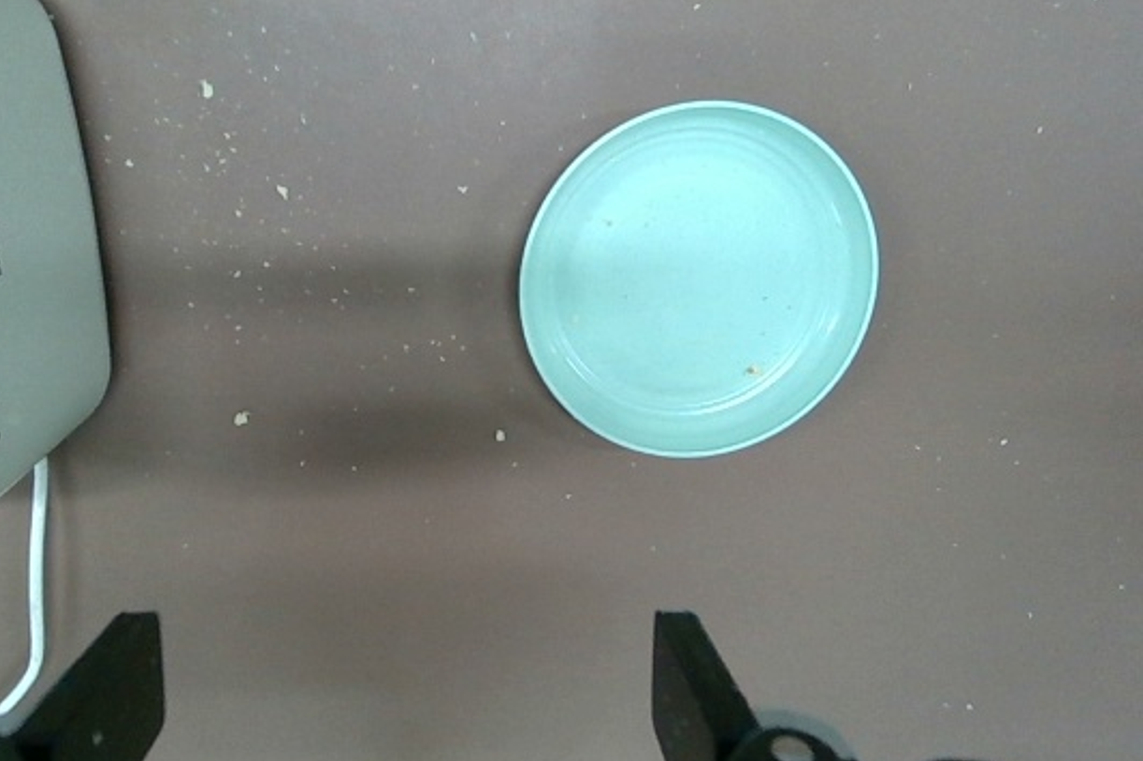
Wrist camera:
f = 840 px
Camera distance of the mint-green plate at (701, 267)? 471 millimetres
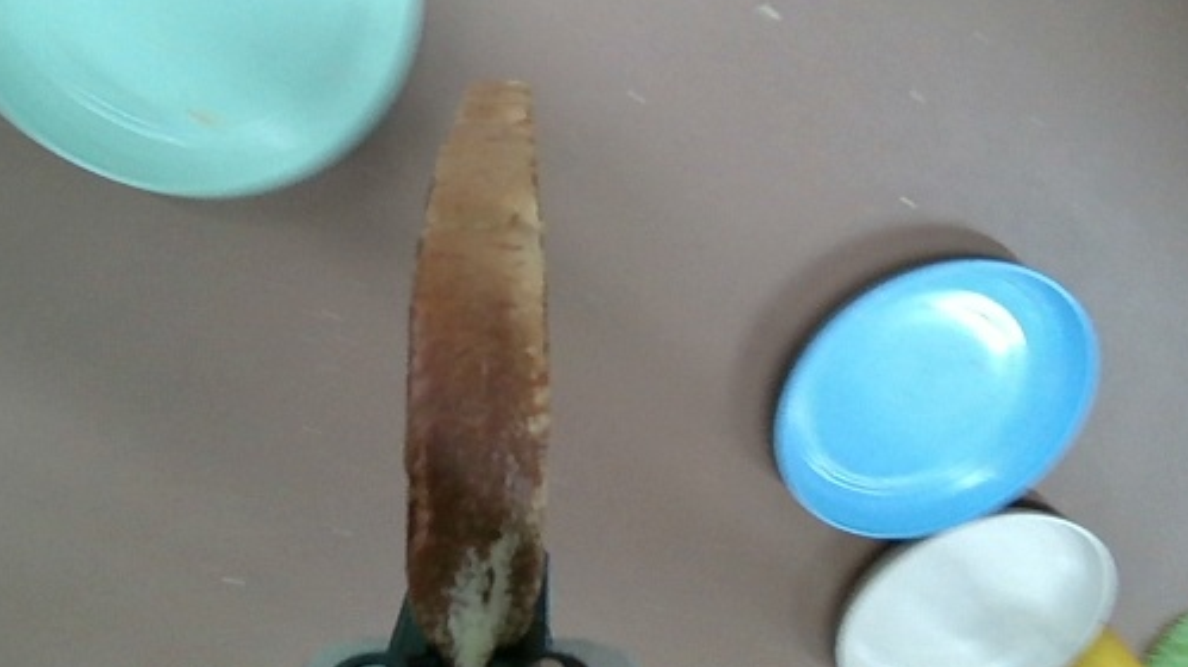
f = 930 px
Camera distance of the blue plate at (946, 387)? 565 millimetres
